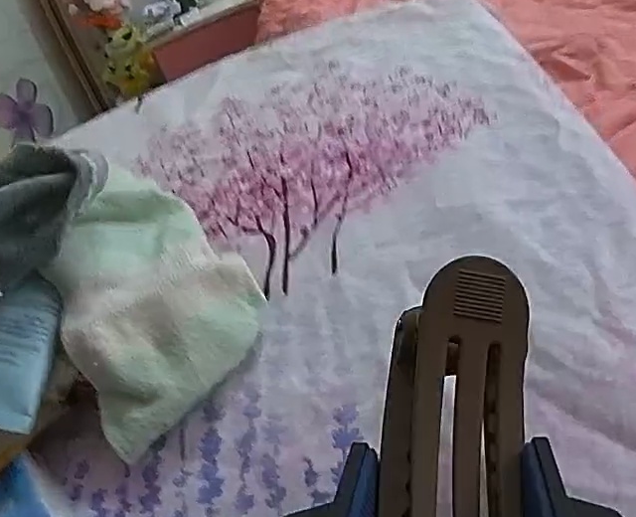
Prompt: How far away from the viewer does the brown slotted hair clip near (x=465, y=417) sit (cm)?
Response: 11.4 centimetres or so.

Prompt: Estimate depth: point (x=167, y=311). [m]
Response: Approximately 0.196 metres.

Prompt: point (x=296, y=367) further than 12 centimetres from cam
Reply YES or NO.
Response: YES

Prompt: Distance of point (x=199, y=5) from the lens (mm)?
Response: Depth: 2029 millimetres.

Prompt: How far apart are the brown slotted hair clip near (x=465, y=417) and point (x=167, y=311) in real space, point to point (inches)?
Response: It's about 4.5 inches.

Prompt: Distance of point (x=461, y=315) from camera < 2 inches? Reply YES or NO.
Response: NO

